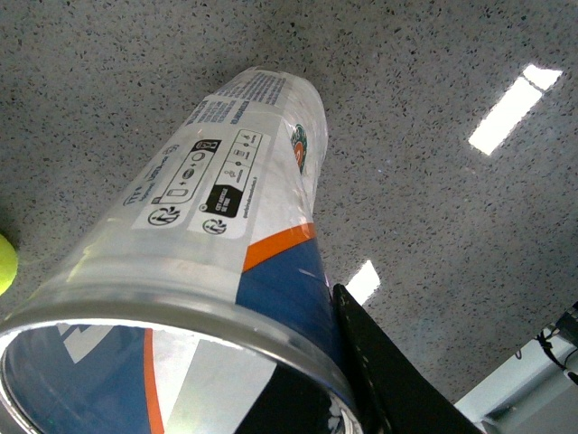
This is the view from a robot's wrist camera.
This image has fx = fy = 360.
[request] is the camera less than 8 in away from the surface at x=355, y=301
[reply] yep
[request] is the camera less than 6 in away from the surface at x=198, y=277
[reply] yep
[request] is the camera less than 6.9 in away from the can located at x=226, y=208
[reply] yep
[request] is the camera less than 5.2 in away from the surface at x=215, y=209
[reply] yep
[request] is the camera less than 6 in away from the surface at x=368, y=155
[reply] nope
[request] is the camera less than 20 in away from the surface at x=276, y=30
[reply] yep
